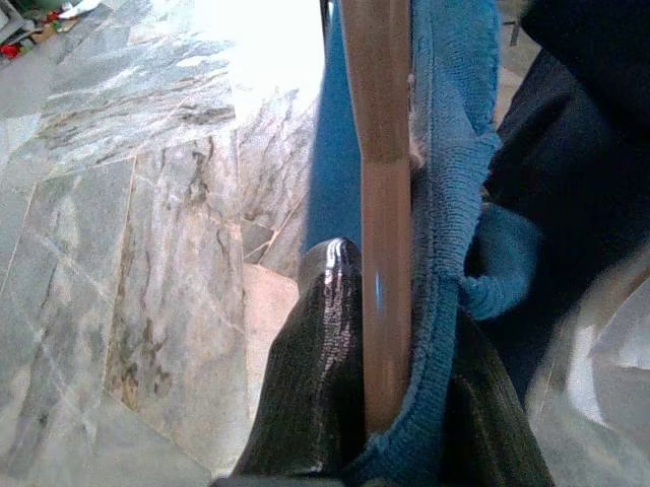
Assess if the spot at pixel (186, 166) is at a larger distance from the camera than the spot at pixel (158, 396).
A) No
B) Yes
B) Yes
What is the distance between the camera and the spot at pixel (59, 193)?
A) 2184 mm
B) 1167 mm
B) 1167 mm
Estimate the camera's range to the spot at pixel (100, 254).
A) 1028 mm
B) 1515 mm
A) 1028 mm
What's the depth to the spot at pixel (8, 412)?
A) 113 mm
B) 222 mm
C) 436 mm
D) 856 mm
D) 856 mm
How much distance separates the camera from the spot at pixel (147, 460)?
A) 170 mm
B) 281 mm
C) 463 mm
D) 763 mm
D) 763 mm
